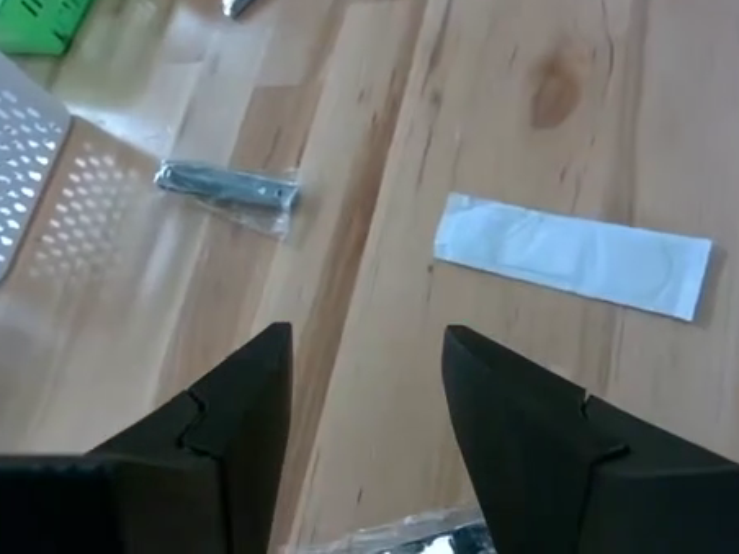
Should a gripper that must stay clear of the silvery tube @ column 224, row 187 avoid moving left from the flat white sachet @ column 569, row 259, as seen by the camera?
yes
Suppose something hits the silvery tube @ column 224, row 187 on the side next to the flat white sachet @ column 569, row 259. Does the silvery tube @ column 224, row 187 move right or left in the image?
left
